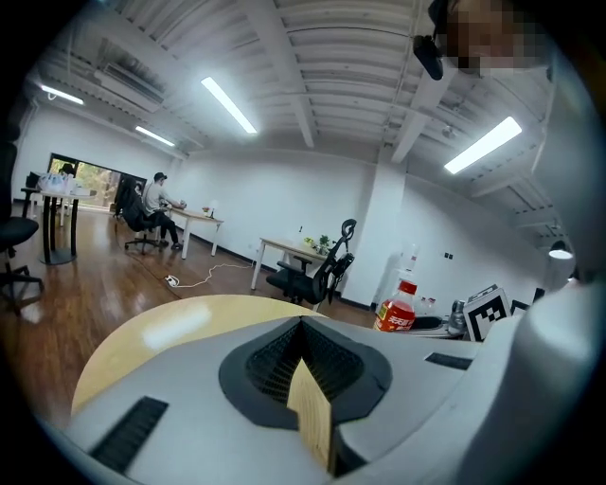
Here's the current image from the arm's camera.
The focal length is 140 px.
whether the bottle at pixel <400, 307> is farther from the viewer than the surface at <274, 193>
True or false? false
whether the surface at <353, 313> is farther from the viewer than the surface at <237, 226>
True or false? false
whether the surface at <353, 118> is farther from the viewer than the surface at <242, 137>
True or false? false
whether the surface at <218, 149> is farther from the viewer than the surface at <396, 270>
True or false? true
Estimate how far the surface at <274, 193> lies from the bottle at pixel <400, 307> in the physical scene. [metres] 2.79
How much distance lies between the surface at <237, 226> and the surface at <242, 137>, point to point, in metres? 2.05
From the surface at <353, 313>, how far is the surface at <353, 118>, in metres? 3.01
